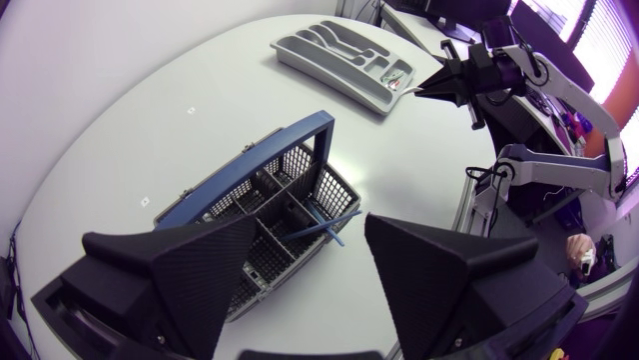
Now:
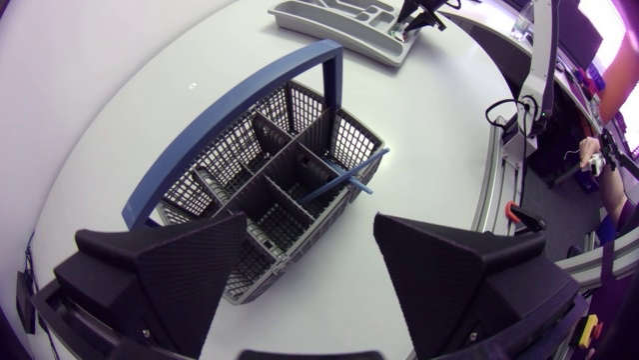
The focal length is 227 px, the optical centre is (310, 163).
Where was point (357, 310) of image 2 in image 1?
[326, 335]
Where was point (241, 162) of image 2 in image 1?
[233, 197]
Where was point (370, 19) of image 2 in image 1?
[366, 64]
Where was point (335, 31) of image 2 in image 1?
[331, 74]
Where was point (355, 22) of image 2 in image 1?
[351, 66]
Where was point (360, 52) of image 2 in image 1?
[352, 97]
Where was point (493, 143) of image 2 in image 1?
[466, 193]
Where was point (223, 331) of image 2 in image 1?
hidden
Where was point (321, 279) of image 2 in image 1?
[296, 306]
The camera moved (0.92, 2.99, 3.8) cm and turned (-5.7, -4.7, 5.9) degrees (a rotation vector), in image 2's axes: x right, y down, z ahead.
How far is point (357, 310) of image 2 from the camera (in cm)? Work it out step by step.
In image 1: (326, 335)
Lens distortion: too large to triangulate
Depth: about 25.4 cm
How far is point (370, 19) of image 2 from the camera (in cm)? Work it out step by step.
In image 1: (366, 64)
Lens distortion: too large to triangulate
Depth: about 47.9 cm
